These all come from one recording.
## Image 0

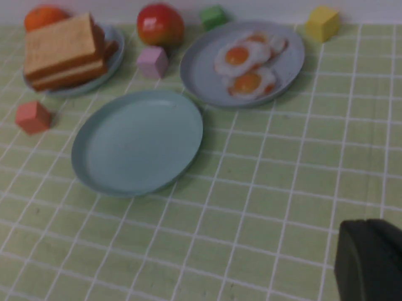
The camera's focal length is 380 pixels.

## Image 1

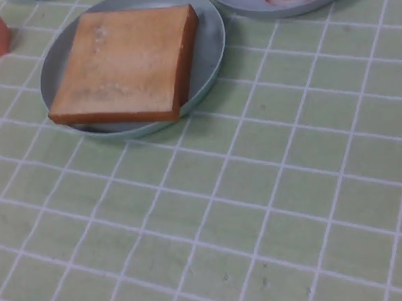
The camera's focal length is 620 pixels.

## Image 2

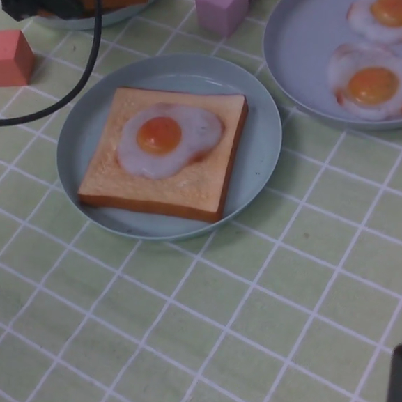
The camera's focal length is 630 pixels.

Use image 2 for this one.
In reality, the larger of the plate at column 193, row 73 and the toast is the plate.
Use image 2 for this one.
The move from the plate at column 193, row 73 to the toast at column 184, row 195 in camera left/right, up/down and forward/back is 1 cm to the left, 11 cm down and 8 cm back.
